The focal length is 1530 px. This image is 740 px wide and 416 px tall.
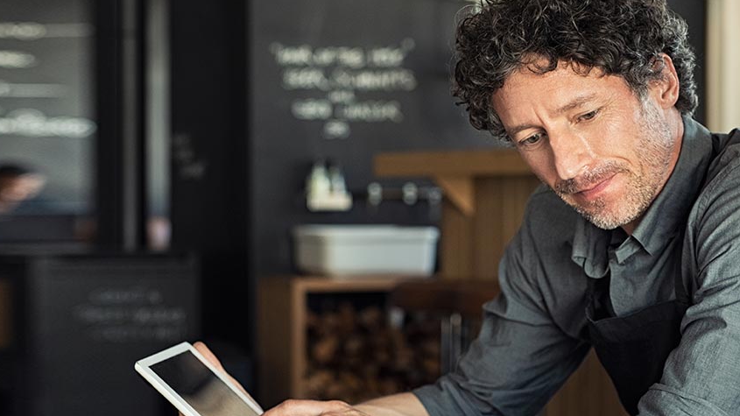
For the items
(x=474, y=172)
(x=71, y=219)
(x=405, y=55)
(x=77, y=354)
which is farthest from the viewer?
(x=71, y=219)

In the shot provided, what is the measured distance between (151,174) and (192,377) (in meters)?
7.19

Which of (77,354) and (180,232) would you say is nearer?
(77,354)

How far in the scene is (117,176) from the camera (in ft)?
30.3

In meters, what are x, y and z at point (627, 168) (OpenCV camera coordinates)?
(0.36, -0.06, 2.14)

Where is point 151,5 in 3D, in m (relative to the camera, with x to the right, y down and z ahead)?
(-1.28, -1.19, 9.21)

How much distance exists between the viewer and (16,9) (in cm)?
922

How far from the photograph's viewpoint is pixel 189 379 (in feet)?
6.63

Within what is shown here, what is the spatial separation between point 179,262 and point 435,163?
5.81ft

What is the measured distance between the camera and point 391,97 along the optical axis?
6.98 m

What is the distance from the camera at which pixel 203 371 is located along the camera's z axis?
208 centimetres

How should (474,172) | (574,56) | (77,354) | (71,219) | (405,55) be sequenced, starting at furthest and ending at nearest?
(71,219) > (405,55) > (77,354) > (474,172) > (574,56)

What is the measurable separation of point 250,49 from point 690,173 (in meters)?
4.73

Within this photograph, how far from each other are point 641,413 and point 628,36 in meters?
0.54

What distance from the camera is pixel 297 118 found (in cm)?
681

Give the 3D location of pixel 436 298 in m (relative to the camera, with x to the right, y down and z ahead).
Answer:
(0.19, 0.26, 4.33)

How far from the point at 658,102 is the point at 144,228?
7.15 metres

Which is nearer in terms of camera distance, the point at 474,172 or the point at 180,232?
the point at 474,172

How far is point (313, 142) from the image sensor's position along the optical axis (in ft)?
22.4

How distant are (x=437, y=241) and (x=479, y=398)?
14.2 ft

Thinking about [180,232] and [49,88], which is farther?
[49,88]

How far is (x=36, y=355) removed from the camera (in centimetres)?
591

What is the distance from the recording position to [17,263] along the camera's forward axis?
5.94m
